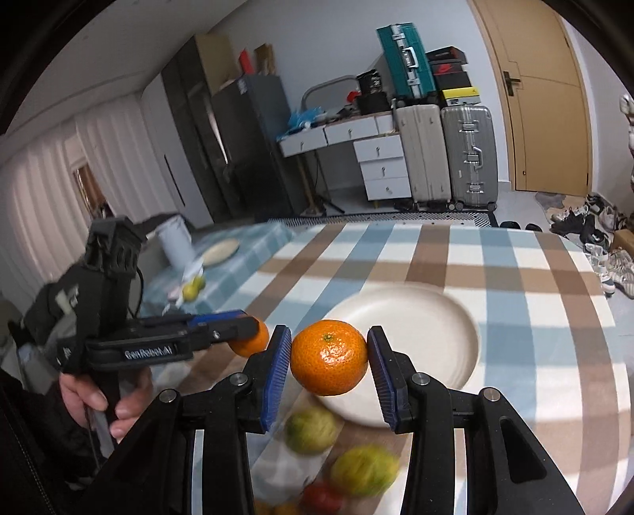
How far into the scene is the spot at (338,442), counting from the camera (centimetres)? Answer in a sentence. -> The camera is 19 centimetres from the spot at (338,442).
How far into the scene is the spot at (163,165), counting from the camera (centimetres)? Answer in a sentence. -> The camera is 250 centimetres from the spot at (163,165).
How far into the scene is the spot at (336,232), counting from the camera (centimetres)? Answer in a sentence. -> The camera is 60 centimetres from the spot at (336,232).
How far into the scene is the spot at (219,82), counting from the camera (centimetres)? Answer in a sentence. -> The camera is 168 centimetres from the spot at (219,82).
